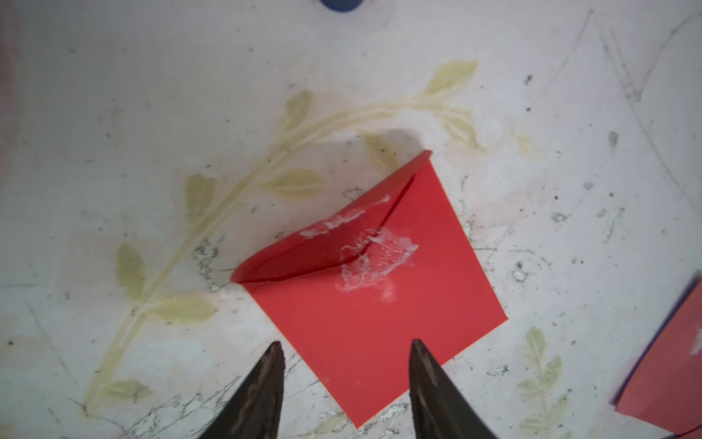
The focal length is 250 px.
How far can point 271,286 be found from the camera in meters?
0.124

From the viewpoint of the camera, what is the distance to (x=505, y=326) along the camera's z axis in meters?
0.160

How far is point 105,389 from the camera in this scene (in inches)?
4.80

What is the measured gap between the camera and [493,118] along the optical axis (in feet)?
0.422

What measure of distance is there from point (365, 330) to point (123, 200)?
0.129 m

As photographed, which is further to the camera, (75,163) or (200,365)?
(200,365)

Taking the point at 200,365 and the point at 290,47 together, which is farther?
the point at 200,365

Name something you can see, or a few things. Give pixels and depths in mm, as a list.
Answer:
- red envelope (373, 291): 135 mm

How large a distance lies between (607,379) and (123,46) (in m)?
0.338

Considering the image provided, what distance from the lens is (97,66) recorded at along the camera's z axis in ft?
0.308

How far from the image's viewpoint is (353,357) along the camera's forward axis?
0.143 metres

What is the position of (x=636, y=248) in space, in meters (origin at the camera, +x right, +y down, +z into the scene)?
(0.185, 0.018, 0.166)

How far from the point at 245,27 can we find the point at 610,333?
0.916 ft

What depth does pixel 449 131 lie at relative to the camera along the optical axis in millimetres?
126

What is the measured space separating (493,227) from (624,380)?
6.69 inches

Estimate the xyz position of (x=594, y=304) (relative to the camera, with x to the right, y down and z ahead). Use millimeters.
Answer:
(161, 53, 170)

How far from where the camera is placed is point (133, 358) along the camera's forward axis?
0.121 m
